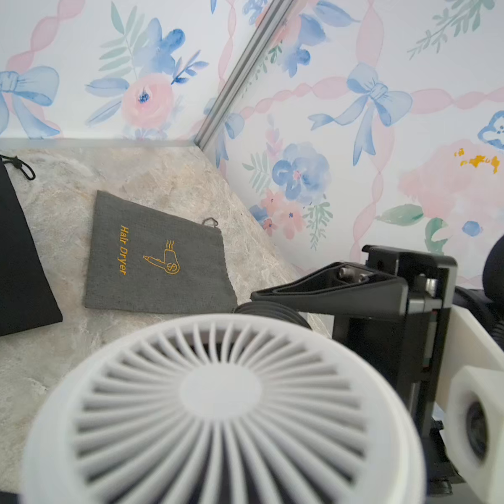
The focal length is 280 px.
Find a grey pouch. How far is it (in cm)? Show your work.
Position in the image: (157, 261)
Opposite edges: (91, 249), (225, 263)
Apparent size = sqrt((225 - 91)^2 + (263 - 249)^2) = 135 px
Actual size: about 24.8 cm
Distance from the camera = focal length * actual size / apparent size = 280 * 24.8 / 135 = 51.4 cm
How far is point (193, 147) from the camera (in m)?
0.777
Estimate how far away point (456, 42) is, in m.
0.498
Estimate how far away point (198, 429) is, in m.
0.058
